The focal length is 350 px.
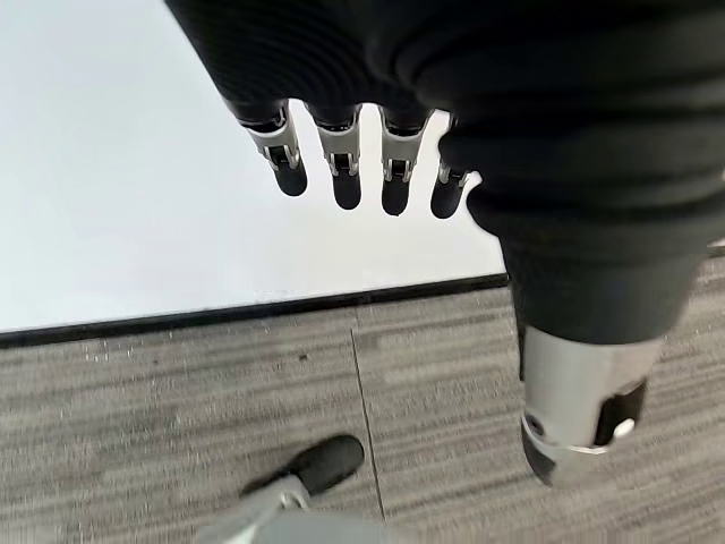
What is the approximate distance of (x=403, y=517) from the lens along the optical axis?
1.766 feet

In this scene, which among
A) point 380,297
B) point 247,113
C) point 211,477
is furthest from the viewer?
point 380,297

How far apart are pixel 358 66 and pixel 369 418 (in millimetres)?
570

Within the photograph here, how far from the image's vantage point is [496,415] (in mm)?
611

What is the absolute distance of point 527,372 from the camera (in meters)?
0.073

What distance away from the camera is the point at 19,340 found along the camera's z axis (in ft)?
1.769

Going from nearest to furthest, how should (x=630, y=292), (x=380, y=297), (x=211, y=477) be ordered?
(x=630, y=292)
(x=211, y=477)
(x=380, y=297)

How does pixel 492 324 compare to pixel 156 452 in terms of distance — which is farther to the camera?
pixel 492 324

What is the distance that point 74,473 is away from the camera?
501mm

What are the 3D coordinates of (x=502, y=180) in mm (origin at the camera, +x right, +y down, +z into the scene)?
(20, -17, 55)

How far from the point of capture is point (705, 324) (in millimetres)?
741

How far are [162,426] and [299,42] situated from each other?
24.08 inches

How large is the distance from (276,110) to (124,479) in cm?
60.8

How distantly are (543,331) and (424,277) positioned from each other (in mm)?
532

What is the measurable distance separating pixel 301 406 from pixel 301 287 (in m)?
0.196

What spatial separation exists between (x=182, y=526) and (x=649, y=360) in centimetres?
62.3

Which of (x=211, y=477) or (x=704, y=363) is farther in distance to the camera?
(x=704, y=363)

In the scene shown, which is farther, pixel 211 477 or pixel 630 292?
pixel 211 477

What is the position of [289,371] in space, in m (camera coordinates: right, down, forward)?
(-0.135, 0.133, 0.589)

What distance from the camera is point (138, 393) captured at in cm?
54.8

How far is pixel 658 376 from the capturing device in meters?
0.683

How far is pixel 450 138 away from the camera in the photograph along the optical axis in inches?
2.42

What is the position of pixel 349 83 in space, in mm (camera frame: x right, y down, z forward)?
(-5, -44, 76)
